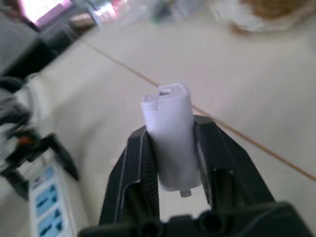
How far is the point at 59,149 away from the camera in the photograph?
289 mm

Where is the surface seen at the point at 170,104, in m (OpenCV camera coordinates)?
(0.006, -0.005, 0.078)

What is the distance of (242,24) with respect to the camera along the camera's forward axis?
11.28 inches

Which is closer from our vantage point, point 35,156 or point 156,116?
point 156,116

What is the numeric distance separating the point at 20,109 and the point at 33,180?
10.8cm

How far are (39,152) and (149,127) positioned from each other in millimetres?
272

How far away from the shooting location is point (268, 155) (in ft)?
0.618

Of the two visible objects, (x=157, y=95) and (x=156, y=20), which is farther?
(x=156, y=20)

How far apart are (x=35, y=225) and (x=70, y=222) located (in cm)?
5.0

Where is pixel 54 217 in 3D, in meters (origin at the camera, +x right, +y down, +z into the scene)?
(-0.117, 0.116, 0.224)

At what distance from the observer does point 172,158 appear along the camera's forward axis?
8.4 cm

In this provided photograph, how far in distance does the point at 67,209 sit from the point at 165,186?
0.616 ft

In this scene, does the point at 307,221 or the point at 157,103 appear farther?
the point at 307,221

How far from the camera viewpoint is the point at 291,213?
0.156ft

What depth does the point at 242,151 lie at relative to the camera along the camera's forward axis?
6.7 centimetres

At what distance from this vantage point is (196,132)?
82 mm

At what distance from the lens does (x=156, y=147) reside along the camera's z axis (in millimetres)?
84
